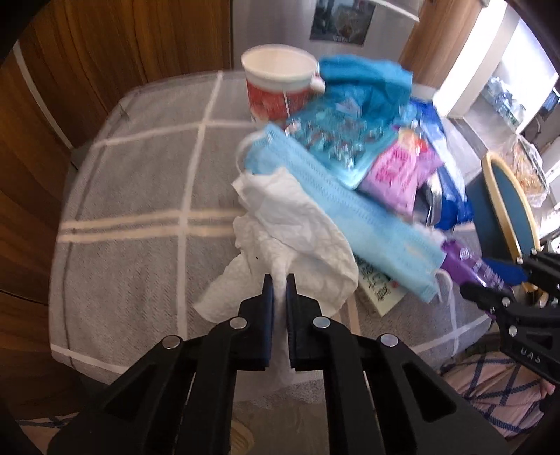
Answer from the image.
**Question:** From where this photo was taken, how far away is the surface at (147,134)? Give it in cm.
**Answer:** 20.3 cm

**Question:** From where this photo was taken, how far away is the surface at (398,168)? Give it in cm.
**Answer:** 13.3 cm

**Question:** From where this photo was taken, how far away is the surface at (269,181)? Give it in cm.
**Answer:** 12.7 cm

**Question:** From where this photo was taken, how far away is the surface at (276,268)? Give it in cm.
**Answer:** 11.8 cm

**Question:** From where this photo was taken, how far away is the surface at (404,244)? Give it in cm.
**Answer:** 13.5 cm

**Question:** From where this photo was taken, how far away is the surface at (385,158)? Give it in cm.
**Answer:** 13.8 cm

